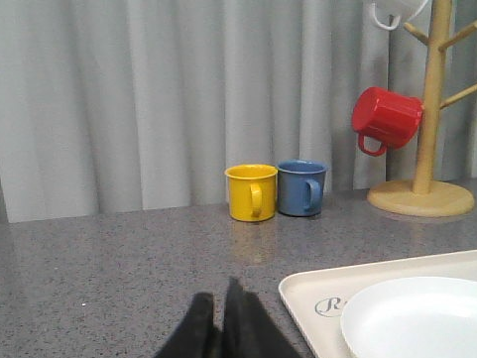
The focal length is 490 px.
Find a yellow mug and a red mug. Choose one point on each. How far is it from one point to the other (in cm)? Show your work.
Yellow mug: pixel (252, 180), depth ~ 66.5 cm
Red mug: pixel (387, 116), depth ~ 66.0 cm
Difference across the image ~ 20.1 cm
Depth difference = 66.5 - 66.0 = 0.5 cm
Straight-line distance = sqrt(difference across the image**2 + depth difference**2) = sqrt(20.1**2 + 0.5**2) = 20.1 cm
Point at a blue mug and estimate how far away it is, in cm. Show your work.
Position in the image: (300, 178)
Edges: (278, 187), (322, 187)
Apparent span = 322 - 278 = 44 px
Physical span ~ 6.6 cm
Depth = focal length * physical span / apparent span = 490 * 6.6 / 44 = 73.5 cm
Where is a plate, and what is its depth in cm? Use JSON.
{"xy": [452, 346], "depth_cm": 39.4}
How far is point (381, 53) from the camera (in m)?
0.762
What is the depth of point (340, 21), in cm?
73.9
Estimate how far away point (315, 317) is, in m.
0.447
